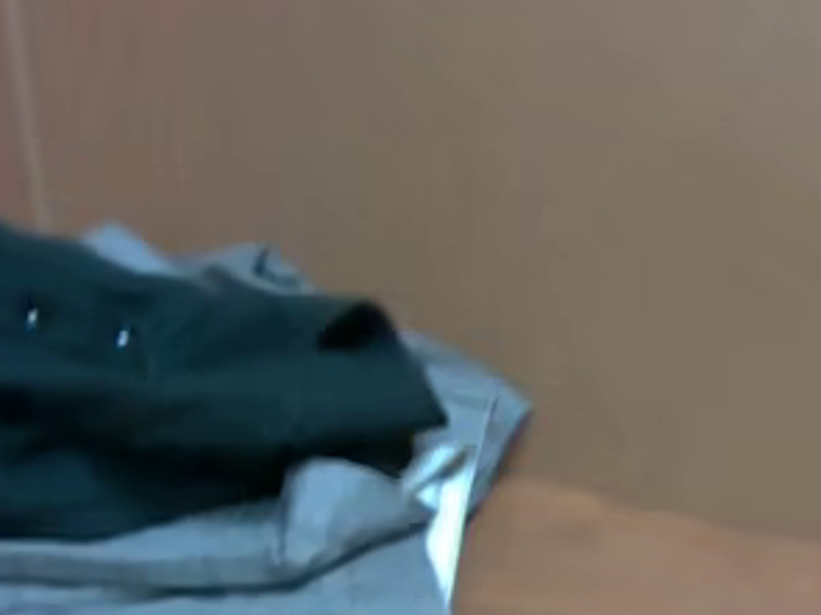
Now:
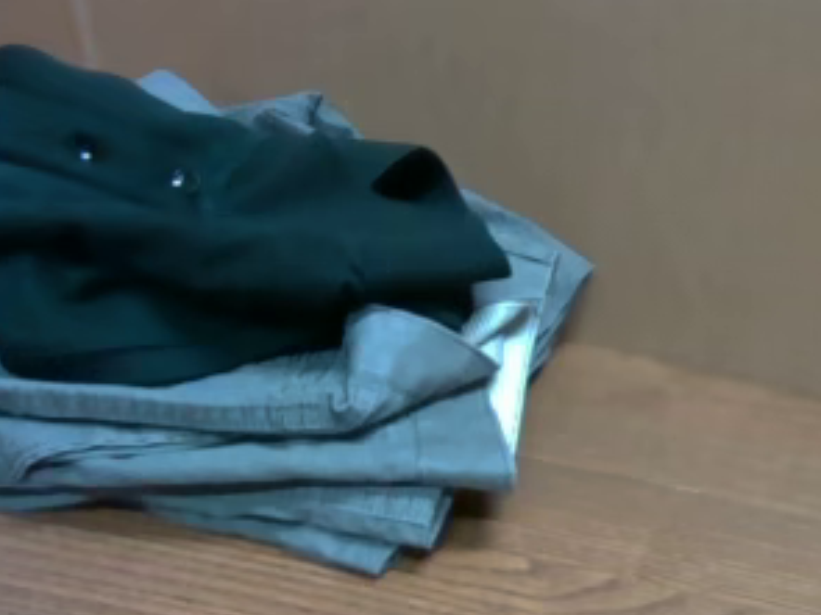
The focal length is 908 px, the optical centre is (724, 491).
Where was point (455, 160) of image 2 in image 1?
[397, 303]
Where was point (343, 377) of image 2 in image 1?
[281, 528]
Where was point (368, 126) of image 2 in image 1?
[314, 273]
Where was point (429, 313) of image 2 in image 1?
[368, 461]
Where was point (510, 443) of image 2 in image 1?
[445, 590]
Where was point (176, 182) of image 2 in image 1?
[122, 342]
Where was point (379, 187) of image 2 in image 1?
[322, 341]
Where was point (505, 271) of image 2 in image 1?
[442, 419]
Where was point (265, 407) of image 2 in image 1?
[201, 561]
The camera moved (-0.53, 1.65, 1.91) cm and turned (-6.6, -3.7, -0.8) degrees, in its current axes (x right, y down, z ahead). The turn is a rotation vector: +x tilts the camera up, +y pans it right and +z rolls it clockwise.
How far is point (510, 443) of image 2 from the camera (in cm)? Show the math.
Match in image 1: (445, 590)
Lens distortion: small
Without the rotation = (445, 590) rotated by (6.6, 3.7, 0.8) degrees = (509, 481)
Shift in y = 481 − 443 = 38 px
Pixels from centre = 481 − 491 = -10 px
Depth = (focal length × move down − pixels from centre × move ahead) / shift = (908 × 1.65 − (-10) × 1.91) / 38 = (1498.2 − (-19.1)) / 38 = 1517.3 / 38 = 39.9 cm
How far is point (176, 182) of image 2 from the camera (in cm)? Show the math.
Match in image 1: (122, 342)
Lens distortion: too large to triangulate
Depth ≈ 39.3 cm
